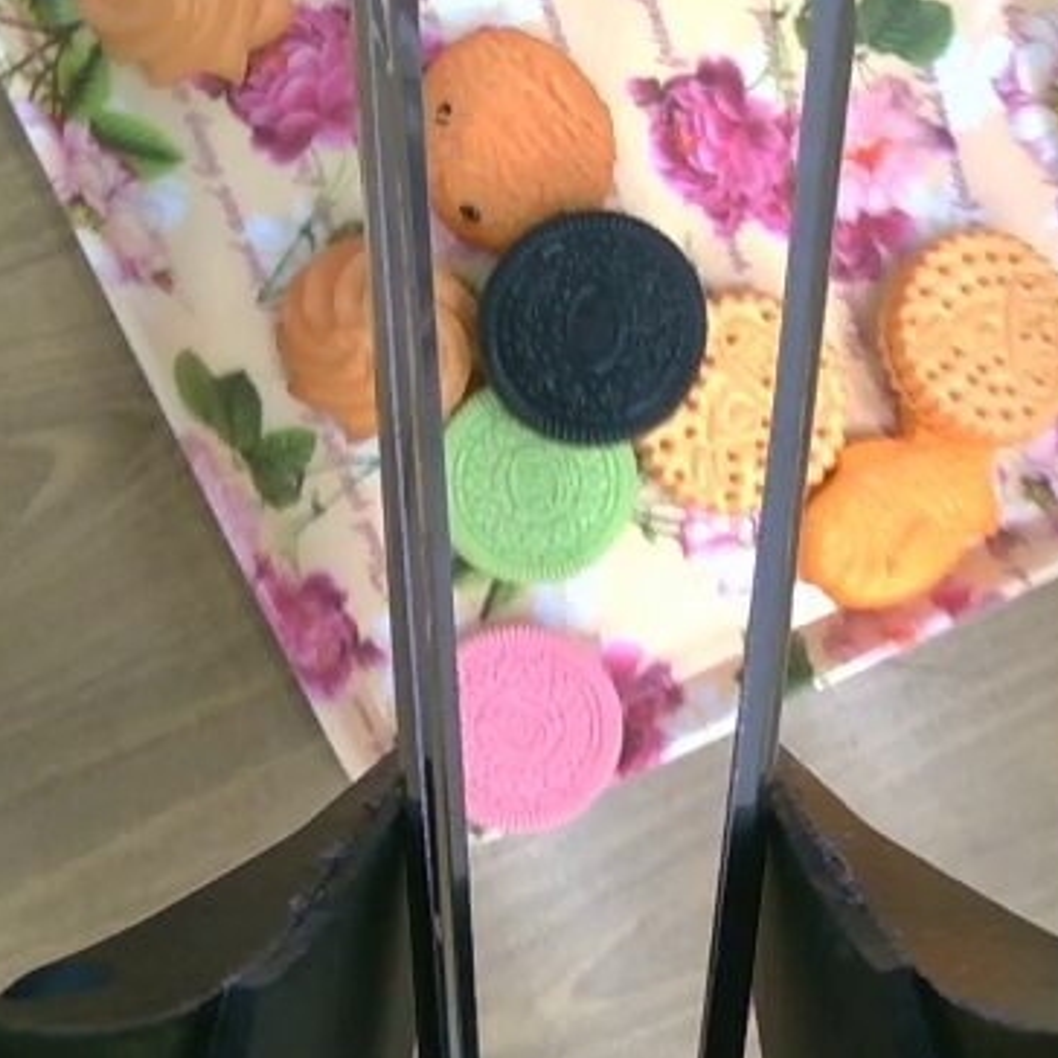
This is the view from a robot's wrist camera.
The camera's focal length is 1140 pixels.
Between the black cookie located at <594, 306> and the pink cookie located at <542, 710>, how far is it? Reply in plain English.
I get 8.4 centimetres.
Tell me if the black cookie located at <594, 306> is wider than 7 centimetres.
no
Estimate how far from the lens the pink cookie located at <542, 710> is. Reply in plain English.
It's 24.5 centimetres away.
